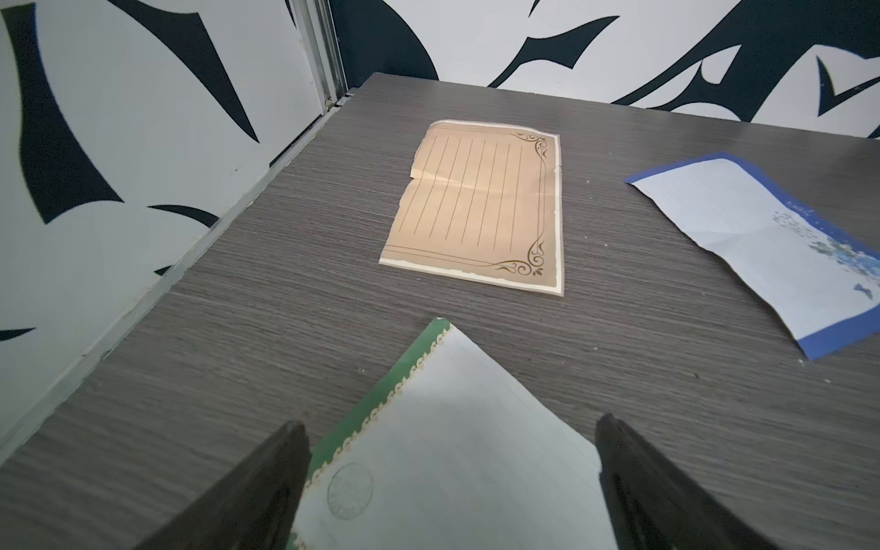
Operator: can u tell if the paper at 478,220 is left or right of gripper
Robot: right
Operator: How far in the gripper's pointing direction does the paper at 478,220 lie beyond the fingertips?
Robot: about 0.164 metres
